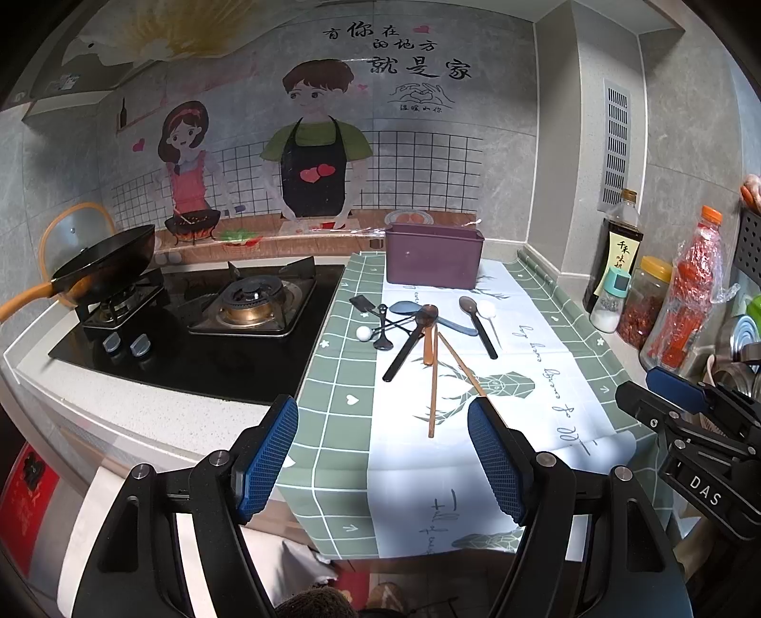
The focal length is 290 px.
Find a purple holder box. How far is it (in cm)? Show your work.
Position in the image: (440, 256)
Edges: (386, 251), (479, 259)
Apparent span = √((479 − 386)² + (259 − 251)²) = 93 px
Actual span ≈ 17.8 cm
Distance = focal length × actual span / apparent span = 290 × 17.8 / 93 = 55.5 cm
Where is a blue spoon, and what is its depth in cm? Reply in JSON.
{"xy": [405, 307], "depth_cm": 47.9}
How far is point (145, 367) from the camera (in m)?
0.345
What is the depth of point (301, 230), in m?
0.701
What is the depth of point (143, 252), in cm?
50.3
